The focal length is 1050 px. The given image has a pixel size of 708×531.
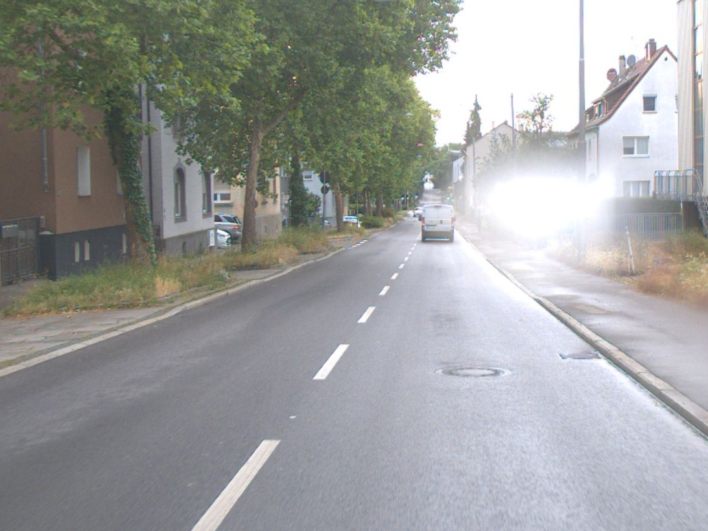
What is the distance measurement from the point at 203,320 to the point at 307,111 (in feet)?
96.6

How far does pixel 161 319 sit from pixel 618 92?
58.5 meters

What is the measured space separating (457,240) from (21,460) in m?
58.4

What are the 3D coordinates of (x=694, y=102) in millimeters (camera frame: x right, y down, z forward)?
(15441, -7083, 46215)

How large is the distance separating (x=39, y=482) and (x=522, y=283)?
20161 millimetres

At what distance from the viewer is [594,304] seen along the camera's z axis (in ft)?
59.9

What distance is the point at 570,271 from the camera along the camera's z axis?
2910 centimetres

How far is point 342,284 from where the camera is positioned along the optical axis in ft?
85.3

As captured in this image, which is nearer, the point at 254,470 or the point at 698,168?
the point at 254,470

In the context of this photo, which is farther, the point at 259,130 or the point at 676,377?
the point at 259,130

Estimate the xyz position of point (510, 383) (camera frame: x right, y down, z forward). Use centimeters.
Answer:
(153, 110, 1018)

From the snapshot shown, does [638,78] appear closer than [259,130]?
No

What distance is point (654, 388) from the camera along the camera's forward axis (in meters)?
9.81

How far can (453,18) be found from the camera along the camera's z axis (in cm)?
5206

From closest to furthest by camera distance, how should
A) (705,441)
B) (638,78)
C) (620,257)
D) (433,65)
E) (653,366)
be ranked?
(705,441), (653,366), (620,257), (433,65), (638,78)

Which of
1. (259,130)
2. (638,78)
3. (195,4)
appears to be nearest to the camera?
(195,4)

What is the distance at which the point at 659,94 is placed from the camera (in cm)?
6834

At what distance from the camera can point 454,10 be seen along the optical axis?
158ft

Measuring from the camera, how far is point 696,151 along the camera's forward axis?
46391 millimetres

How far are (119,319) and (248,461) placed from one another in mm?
10601

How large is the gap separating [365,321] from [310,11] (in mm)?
18278

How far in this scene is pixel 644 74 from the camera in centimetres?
6830

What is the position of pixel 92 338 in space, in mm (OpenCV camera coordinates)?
(-3464, 922, 14440)
